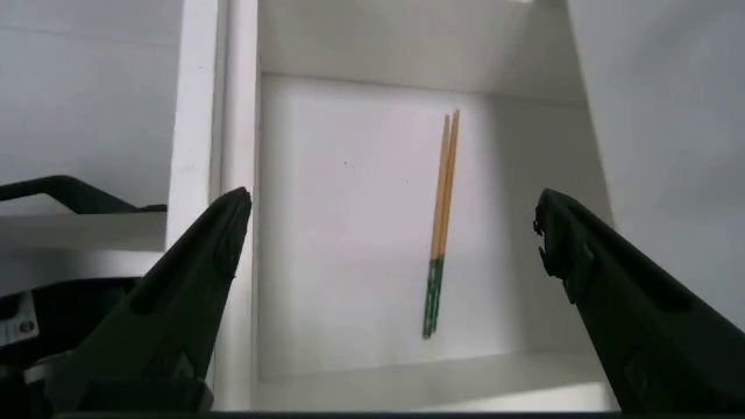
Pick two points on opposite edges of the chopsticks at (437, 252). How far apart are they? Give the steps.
Actual size ≈ 23.0 cm
Endpoints: (429, 337), (452, 114)
Apparent size = √((452 - 429)² + (337 - 114)²) = 224 px
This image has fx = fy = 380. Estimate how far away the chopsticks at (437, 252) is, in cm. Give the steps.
Distance from the camera = focal length · actual size / apparent size = 380 · 23.0 / 224 = 39.0 cm
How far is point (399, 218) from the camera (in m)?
0.371
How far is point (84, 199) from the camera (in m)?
0.460
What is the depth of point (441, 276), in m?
0.363
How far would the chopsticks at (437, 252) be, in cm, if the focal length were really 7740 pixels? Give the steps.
Distance from the camera = focal length · actual size / apparent size = 7740 · 23.0 / 224 = 794.7 cm
